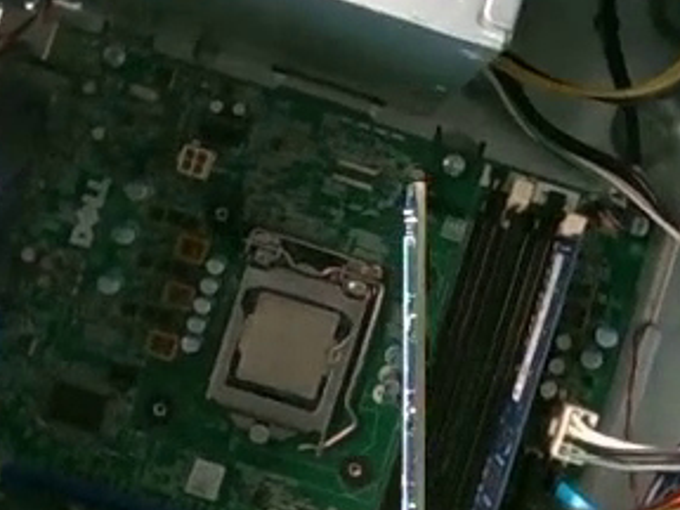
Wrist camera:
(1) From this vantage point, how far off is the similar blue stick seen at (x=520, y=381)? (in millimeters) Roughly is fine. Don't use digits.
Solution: three hundred thirty millimetres
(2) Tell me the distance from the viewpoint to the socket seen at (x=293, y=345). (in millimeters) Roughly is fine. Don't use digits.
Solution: three hundred forty-four millimetres
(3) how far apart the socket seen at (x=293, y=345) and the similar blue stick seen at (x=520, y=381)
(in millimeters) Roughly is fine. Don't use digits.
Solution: eighty-two millimetres
